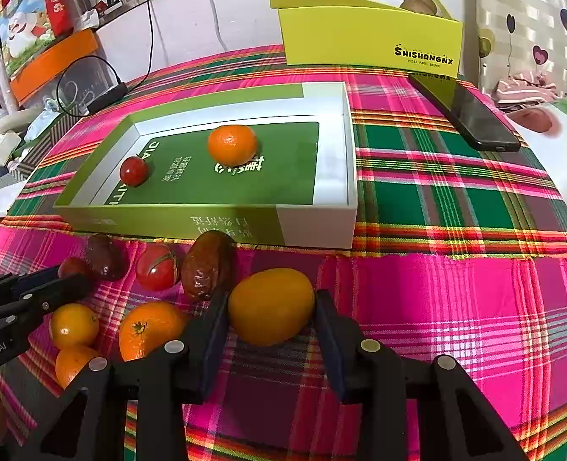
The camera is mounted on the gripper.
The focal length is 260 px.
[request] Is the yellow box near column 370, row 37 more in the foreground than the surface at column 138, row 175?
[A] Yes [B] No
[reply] B
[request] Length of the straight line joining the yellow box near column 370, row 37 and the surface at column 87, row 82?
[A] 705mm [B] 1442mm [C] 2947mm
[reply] A
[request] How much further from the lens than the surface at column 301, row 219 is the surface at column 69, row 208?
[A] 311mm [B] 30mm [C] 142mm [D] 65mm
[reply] B
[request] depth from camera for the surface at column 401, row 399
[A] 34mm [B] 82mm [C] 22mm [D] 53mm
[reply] D
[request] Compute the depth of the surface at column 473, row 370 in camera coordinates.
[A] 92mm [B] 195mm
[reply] A
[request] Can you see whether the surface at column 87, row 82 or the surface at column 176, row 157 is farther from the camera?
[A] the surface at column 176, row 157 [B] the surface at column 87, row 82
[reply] B
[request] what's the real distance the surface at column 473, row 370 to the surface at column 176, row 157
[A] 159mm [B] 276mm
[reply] B
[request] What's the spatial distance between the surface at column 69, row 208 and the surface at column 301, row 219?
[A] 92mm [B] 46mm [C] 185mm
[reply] C
